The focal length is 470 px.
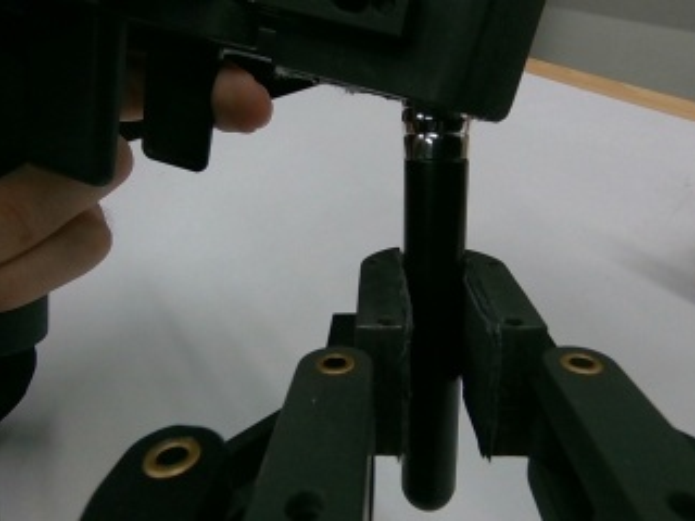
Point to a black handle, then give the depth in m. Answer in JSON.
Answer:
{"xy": [433, 326], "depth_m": 0.082}

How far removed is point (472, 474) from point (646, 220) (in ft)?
0.66

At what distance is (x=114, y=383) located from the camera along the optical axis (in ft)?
0.75

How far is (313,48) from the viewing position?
0.219 ft

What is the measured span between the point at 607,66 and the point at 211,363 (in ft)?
5.09

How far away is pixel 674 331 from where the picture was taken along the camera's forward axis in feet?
0.69

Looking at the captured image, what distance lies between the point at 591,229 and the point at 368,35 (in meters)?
0.26

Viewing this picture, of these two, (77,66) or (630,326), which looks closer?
(77,66)

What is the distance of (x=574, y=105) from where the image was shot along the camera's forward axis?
1.362ft

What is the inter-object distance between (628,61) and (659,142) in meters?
1.22

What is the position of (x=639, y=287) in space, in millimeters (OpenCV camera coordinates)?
(153, 14, 235)

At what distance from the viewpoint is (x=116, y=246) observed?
1.045ft

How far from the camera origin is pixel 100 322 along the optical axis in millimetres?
264

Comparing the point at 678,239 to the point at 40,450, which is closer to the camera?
the point at 40,450

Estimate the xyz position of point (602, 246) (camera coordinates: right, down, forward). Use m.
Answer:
(0.149, -0.008, 0.263)

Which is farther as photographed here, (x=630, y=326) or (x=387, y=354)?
(x=630, y=326)

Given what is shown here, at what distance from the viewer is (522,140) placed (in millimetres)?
375

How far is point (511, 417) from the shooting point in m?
0.07
